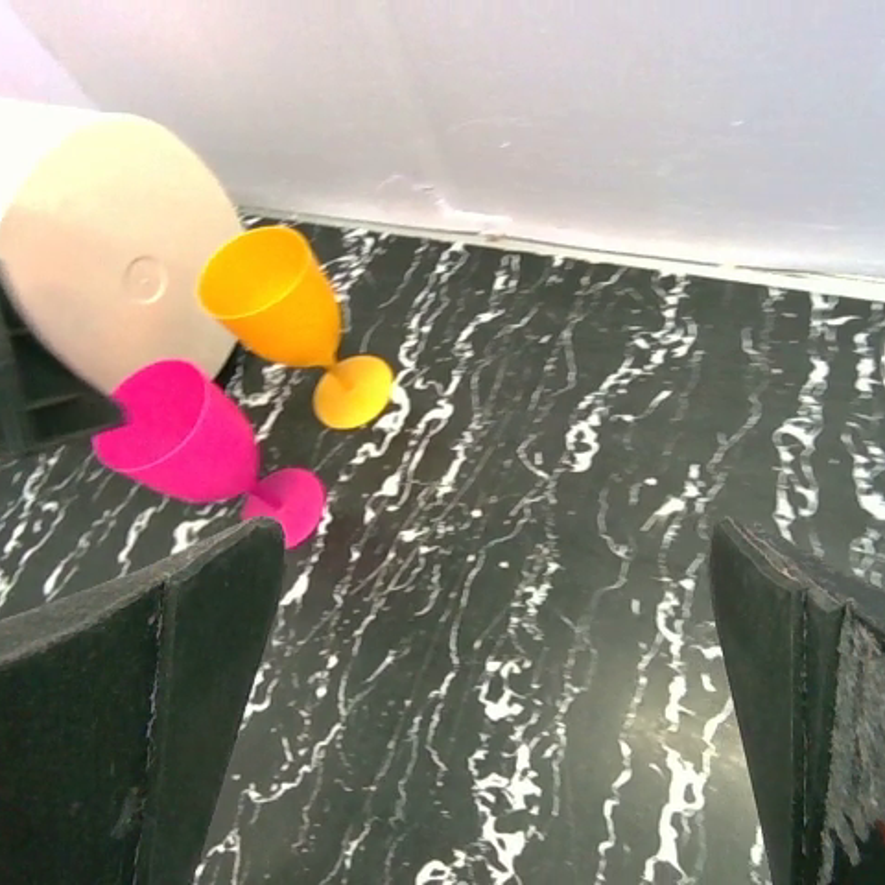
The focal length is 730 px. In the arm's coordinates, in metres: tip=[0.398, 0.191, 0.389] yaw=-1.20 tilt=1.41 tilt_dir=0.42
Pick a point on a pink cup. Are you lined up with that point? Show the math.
Pink cup: at (187, 443)
Going straight down, the gripper lands at: (657, 752)
Error right in the picture ≈ -0.258 m
Error up in the picture ≈ 0.168 m
Picture right, in the arm's axes = (cos(yaw), sin(yaw)) = (cos(-1.20), sin(-1.20)) = (0.362, -0.932)
Picture up, in the arm's axes = (-sin(yaw), cos(yaw)) = (0.932, 0.362)
Move = error right × picture right + error up × picture up = -0.258 × (0.362, -0.932) + 0.168 × (0.932, 0.362) = (0.063, 0.301) m
Goal = tip + move = (0.398, 0.191) + (0.063, 0.301) = (0.461, 0.492) m
Distance to move = √(0.063² + 0.301²) = 0.308 m
Lined up (within 0.02 m)? 0.308 ≥ 0.02, so no
